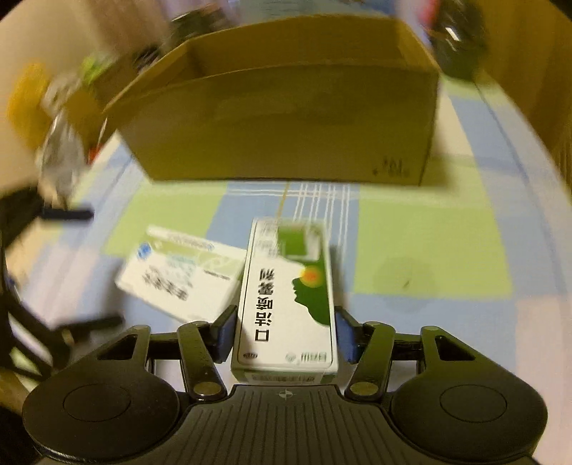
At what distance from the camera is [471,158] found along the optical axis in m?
0.255

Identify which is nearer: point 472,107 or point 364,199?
point 364,199

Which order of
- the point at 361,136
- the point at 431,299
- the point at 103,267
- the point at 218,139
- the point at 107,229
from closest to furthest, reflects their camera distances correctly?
1. the point at 431,299
2. the point at 361,136
3. the point at 218,139
4. the point at 103,267
5. the point at 107,229

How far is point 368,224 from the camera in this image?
0.235 metres

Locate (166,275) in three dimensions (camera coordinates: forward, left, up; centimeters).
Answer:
(21.2, 10.2, -2.5)

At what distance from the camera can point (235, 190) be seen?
28.9cm

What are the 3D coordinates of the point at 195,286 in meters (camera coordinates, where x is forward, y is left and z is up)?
(0.201, 0.071, -0.032)

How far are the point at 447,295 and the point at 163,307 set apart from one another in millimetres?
230

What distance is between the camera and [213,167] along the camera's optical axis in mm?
283

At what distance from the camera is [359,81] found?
162 mm

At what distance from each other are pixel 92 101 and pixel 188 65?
34.39 inches

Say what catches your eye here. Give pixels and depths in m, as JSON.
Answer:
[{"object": "green packet", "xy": [290, 297], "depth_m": 0.133}]

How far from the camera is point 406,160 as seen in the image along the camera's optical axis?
0.216 meters

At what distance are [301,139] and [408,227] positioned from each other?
0.126 metres

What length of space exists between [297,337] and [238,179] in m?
0.224

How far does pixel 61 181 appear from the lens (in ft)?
2.690

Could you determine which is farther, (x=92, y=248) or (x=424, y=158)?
(x=92, y=248)

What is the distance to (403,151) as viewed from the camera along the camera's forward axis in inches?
8.24
